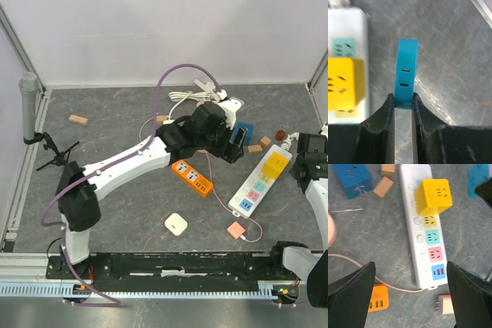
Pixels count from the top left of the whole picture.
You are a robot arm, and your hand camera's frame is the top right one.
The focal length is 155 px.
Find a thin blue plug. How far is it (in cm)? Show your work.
Location: (406, 73)
Endpoints: (402, 109), (408, 39)
Apparent span = √((408 − 402)² + (109 − 39)²) = 70 px
Physical span ≈ 6.0 cm
Depth = focal length × physical span ÷ apparent span = 155 × 6.0 ÷ 70 = 13.3 cm
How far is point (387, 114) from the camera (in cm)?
9.3
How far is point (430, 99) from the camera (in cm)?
26.9
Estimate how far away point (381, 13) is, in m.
0.25
